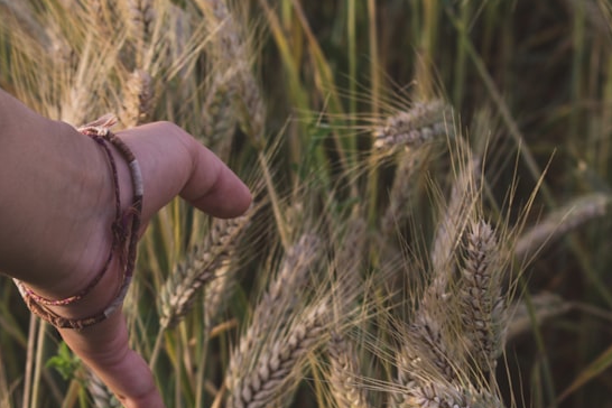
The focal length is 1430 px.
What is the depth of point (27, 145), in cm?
44.3
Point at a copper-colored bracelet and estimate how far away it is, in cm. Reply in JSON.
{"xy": [119, 240], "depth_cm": 48.3}
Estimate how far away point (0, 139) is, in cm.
43.6
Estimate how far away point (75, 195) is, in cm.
46.1
